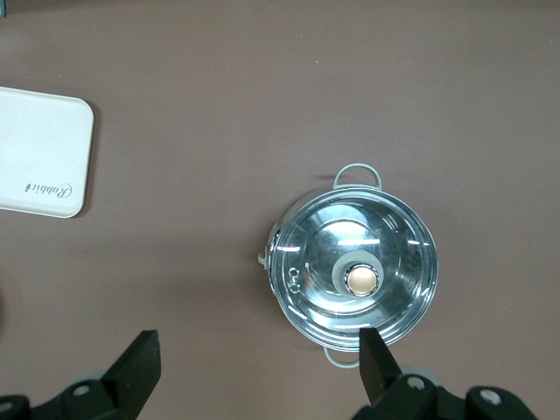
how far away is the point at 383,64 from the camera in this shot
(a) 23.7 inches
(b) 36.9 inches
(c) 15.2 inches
(a) 23.7 inches
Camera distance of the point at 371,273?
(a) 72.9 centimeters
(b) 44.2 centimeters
(b) 44.2 centimeters
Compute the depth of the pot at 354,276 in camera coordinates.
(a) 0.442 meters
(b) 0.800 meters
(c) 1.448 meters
(a) 0.442 meters
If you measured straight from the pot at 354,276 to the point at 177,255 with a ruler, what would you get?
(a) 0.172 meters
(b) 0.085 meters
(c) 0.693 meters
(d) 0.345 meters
(d) 0.345 meters
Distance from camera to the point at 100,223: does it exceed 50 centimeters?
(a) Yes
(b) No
(a) Yes
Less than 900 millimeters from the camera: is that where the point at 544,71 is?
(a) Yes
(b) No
(a) Yes
